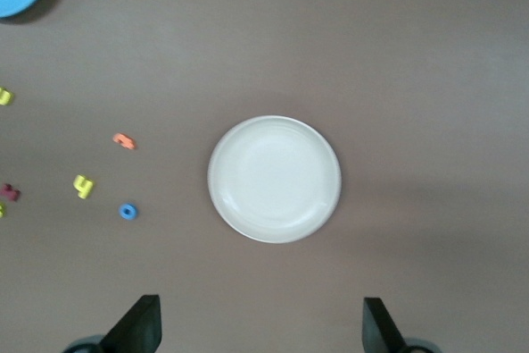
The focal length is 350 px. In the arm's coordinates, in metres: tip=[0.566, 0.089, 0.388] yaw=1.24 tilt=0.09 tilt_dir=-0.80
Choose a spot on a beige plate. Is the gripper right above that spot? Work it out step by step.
Beige plate: pixel (274, 178)
Where the gripper would land: (288, 170)
Gap right in the picture ≈ -0.022 m
Gap up in the picture ≈ -0.013 m
Picture right, in the arm's axes = (cos(yaw), sin(yaw)) = (cos(1.24), sin(1.24)) = (0.325, 0.946)
Picture up, in the arm's axes = (-sin(yaw), cos(yaw)) = (-0.946, 0.325)
Move = gap right * picture right + gap up * picture up = -0.022 * (0.325, 0.946) + (-0.013) * (-0.946, 0.325) = (0.005, -0.025) m
Goal = tip + move = (0.566, 0.089) + (0.005, -0.025) = (0.571, 0.064) m
Distance to move = sqrt(0.005^2 + (-0.025)^2) = 0.025 m
Lined up (within 0.02 m)? 0.025 >= 0.02, so no
